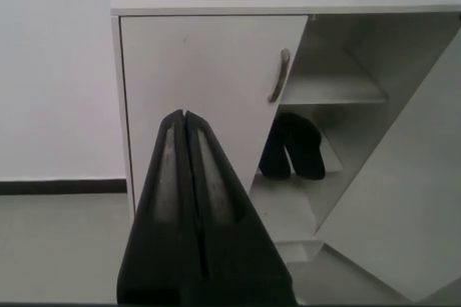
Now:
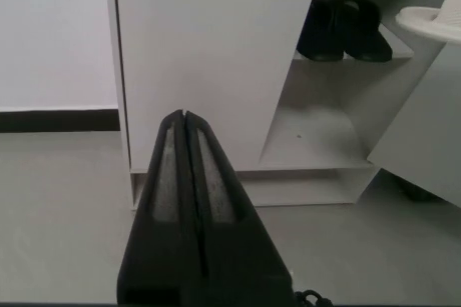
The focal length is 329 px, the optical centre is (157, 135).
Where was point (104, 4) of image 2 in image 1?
[118, 115]
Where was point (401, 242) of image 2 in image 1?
[341, 293]
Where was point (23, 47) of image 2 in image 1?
[54, 140]
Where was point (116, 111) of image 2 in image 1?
[125, 180]
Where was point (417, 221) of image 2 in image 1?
[356, 275]
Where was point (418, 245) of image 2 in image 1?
[353, 296]
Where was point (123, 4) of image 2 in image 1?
[137, 171]
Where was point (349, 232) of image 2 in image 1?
[302, 285]
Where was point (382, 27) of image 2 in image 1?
[325, 141]
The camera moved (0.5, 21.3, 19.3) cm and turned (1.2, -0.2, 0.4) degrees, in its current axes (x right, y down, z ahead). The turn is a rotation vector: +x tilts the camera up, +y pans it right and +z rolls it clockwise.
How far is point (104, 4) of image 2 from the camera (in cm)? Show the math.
Match in image 1: (118, 115)
Lens distortion: small
With the camera's turn undone = (118, 115) rotated by (-1.2, 0.2, -0.4) degrees = (119, 122)
Shift in y = 122 - 4 = 118 px
Pixels from centre = 122 - 135 = -13 px
Depth = (focal length × move down - pixels from centre × move ahead) / shift = (329 × 21.3 - (-13) × 19.3) / 118 = (7007.7 - (-250.9)) / 118 = 7258.6 / 118 = 61.5 cm
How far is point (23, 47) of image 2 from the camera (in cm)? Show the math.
Match in image 1: (54, 140)
Lens distortion: small
With the camera's turn undone = (54, 140) rotated by (-1.2, 0.2, -0.4) degrees = (55, 148)
Shift in y = 148 - 47 = 101 px
Pixels from centre = 148 - 135 = 13 px
Depth = (focal length × move down - pixels from centre × move ahead) / shift = (329 × 21.3 - 13 × 19.3) / 101 = (7007.7 - 250.9) / 101 = 6756.8 / 101 = 66.9 cm
